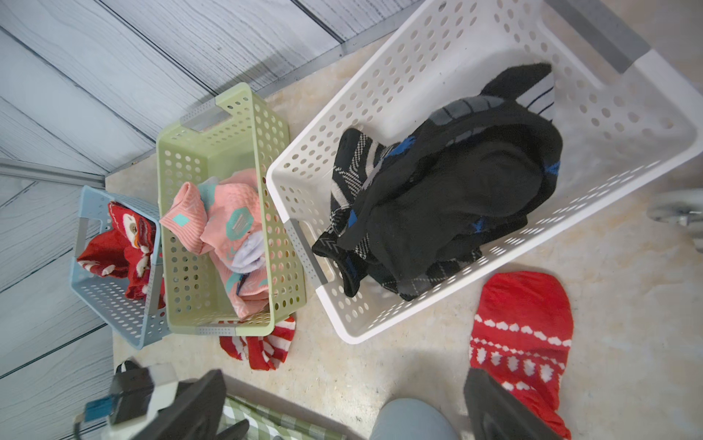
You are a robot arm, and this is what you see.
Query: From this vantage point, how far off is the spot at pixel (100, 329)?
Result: 24.5 inches.
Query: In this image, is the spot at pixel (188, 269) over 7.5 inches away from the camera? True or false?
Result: True.
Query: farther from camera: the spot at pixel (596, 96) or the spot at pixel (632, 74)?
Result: The spot at pixel (596, 96).
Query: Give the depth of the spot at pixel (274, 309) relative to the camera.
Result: 11.4 inches.
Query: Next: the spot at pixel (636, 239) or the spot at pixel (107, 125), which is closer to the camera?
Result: The spot at pixel (636, 239).
